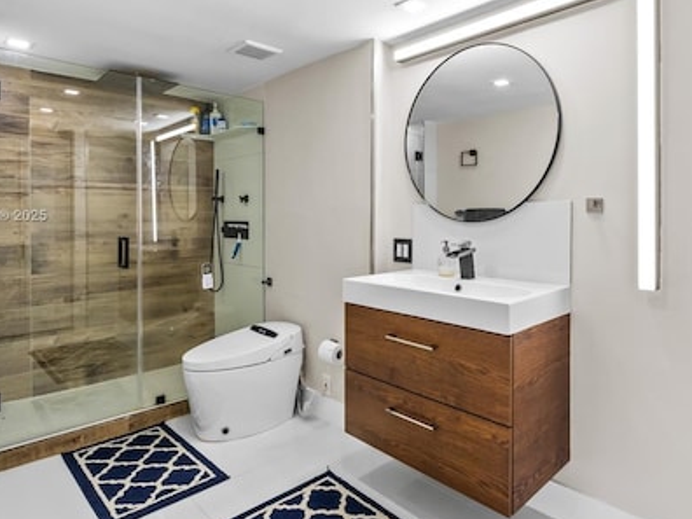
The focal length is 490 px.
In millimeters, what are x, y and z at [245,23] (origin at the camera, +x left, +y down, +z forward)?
(472, -1131, 2287)

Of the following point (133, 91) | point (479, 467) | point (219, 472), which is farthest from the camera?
point (133, 91)

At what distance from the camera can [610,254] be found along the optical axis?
5.82ft

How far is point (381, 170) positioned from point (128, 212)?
154cm

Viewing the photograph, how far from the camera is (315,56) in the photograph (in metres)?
2.78

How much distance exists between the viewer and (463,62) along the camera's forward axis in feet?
7.15

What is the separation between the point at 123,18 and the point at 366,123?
1.24m

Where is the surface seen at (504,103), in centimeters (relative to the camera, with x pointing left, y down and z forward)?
(-70, -69, 205)

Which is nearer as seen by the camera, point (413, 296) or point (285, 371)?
point (413, 296)

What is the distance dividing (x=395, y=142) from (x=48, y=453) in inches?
93.5

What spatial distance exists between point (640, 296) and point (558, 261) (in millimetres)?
330

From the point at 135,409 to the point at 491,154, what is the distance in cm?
244

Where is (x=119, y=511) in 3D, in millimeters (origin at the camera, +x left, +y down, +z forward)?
(915, 1019, 2194)

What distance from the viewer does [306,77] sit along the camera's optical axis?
2.95 m

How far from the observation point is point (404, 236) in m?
2.56

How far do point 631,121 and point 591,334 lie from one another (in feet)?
2.68

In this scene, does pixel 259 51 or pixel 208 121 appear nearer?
pixel 259 51

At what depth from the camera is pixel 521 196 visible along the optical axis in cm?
203

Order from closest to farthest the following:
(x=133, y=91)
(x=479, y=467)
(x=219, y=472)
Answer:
(x=479, y=467)
(x=219, y=472)
(x=133, y=91)

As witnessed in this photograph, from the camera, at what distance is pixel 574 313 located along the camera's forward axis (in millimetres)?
1905

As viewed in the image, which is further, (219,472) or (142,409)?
(142,409)

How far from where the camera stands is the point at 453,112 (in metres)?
2.26

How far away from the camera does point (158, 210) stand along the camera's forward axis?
3083 mm
